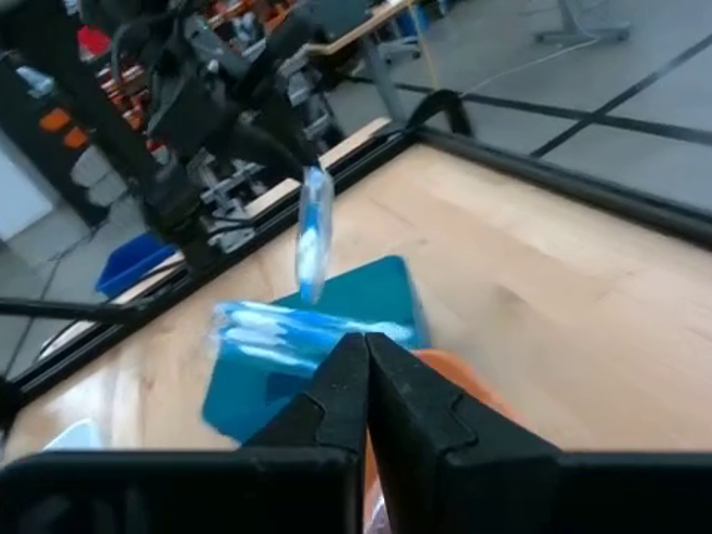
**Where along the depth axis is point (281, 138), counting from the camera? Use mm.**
About 382 mm

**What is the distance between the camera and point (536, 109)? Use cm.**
About 247.7 cm

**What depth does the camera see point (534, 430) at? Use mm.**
About 320 mm

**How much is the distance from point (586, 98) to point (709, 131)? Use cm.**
About 65.7 cm

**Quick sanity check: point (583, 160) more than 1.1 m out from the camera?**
Yes

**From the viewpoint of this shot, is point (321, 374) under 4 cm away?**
No

